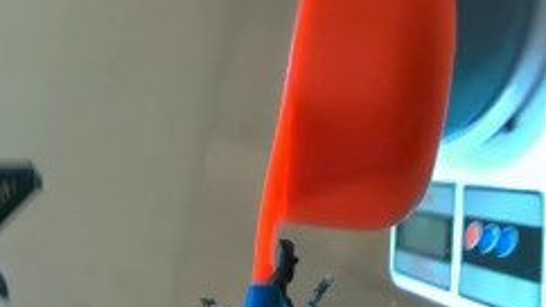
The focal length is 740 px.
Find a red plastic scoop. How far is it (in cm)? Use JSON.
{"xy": [371, 57], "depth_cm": 12.7}
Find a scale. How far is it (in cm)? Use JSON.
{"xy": [486, 247], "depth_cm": 35.1}
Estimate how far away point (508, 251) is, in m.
0.333
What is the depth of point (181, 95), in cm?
116.5
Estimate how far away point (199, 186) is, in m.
1.109
